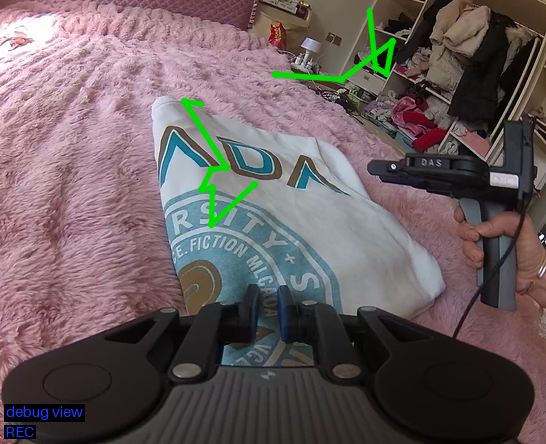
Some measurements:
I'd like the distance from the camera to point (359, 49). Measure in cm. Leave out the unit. 231.3
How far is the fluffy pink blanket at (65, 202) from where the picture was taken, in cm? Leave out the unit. 18.6
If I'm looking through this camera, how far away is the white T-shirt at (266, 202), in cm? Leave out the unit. 22.9
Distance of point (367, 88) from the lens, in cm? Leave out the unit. 237.5
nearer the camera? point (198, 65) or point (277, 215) point (277, 215)
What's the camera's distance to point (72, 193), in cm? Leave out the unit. 19.4
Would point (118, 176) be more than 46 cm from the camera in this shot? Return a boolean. false
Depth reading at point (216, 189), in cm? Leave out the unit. 21.0
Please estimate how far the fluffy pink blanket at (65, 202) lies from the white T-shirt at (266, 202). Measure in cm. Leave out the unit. 17.9
